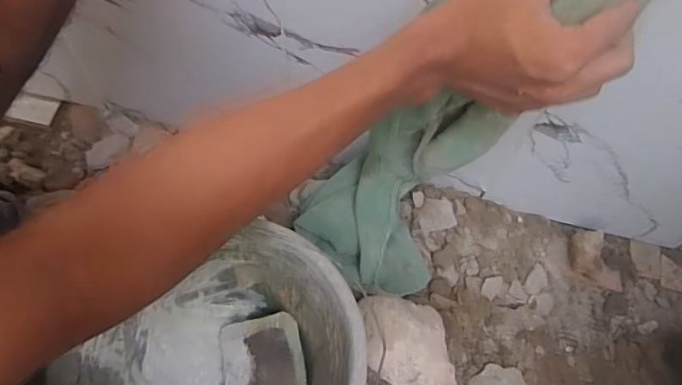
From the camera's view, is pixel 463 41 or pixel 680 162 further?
pixel 680 162

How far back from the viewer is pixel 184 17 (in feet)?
1.619

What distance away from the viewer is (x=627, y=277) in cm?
65.4

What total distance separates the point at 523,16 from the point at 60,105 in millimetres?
619

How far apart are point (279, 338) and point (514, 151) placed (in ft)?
1.055

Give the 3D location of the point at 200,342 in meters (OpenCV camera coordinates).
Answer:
(-0.156, 0.167, 0.559)

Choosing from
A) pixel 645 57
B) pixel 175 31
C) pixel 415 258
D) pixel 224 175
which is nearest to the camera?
pixel 224 175

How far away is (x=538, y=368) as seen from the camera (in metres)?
0.610

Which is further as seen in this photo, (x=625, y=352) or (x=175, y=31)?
(x=625, y=352)

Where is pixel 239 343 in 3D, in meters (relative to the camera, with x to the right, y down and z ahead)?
(-0.111, 0.164, 0.546)

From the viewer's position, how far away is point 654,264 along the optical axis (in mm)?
661

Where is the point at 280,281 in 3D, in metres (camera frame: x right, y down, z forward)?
(-0.063, 0.092, 0.523)

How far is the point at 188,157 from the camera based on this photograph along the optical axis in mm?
306

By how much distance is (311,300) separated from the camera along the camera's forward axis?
1.642 feet

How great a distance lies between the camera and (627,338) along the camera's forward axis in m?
0.631

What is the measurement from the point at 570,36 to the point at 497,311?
1.351ft

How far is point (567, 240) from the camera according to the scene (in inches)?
26.28

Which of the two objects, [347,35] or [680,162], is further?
[680,162]

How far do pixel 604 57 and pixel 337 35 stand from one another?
0.221m

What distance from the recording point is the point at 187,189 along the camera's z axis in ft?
0.991

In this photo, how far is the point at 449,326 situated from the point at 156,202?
42.6cm

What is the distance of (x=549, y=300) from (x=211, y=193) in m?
0.498

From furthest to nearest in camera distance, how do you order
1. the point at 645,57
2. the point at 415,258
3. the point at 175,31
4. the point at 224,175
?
the point at 415,258, the point at 175,31, the point at 645,57, the point at 224,175
